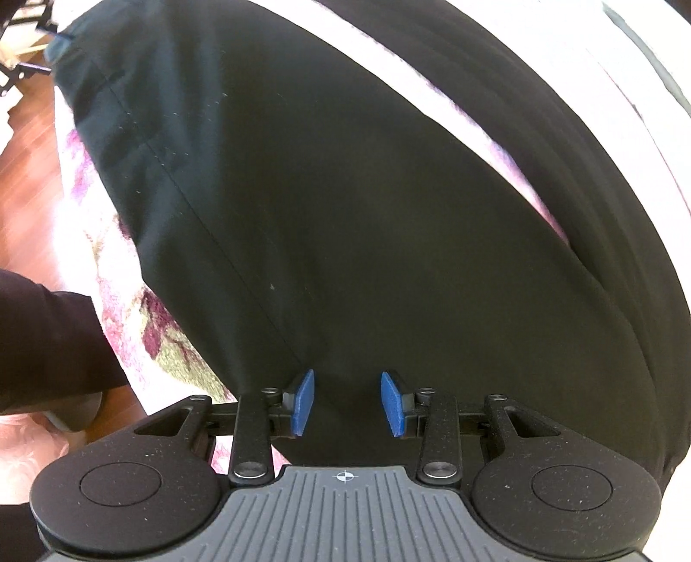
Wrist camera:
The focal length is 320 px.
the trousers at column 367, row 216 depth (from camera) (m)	0.160
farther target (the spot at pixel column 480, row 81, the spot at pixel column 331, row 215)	spot at pixel column 480, row 81
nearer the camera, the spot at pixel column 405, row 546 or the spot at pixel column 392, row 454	spot at pixel column 405, row 546
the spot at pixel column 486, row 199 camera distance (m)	0.172
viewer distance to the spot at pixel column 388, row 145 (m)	0.182
